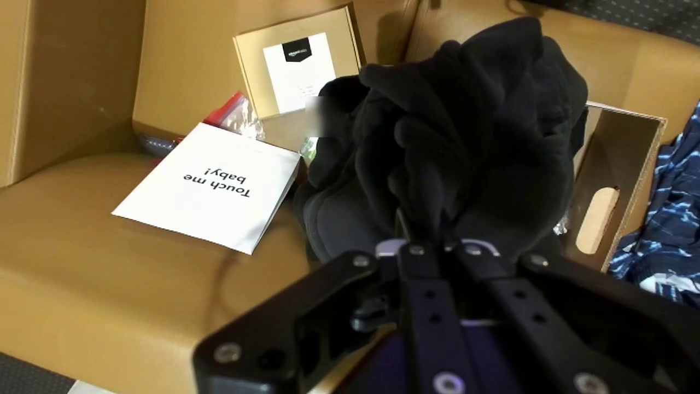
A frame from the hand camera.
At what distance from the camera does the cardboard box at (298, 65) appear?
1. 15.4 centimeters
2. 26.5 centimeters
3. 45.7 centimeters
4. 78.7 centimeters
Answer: 4
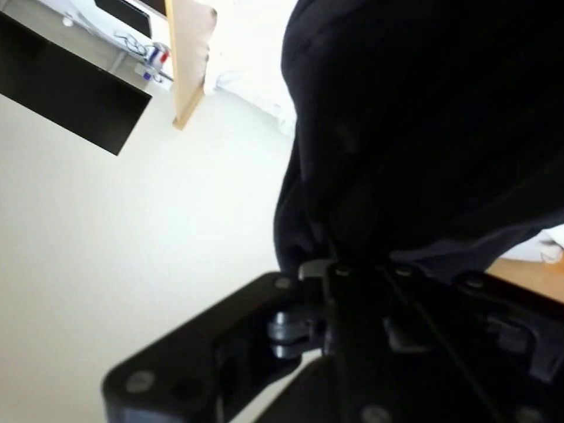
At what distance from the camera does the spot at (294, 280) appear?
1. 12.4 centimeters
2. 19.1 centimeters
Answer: 1
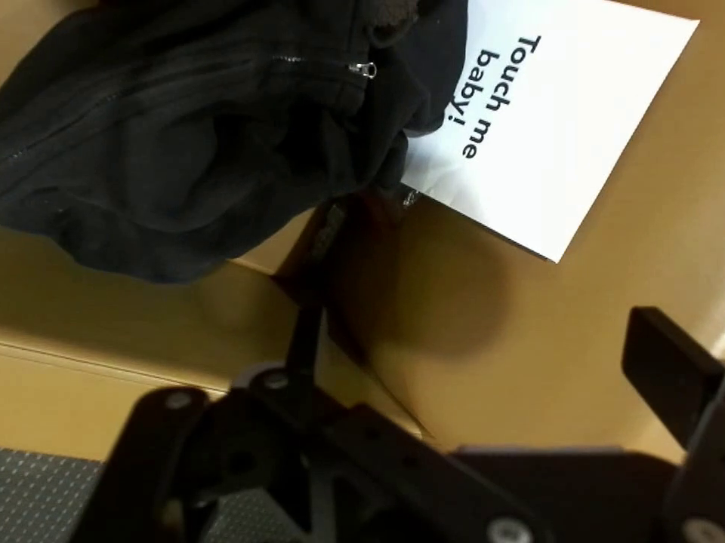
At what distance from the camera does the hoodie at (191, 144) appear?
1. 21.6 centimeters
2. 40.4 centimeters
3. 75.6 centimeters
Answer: 2
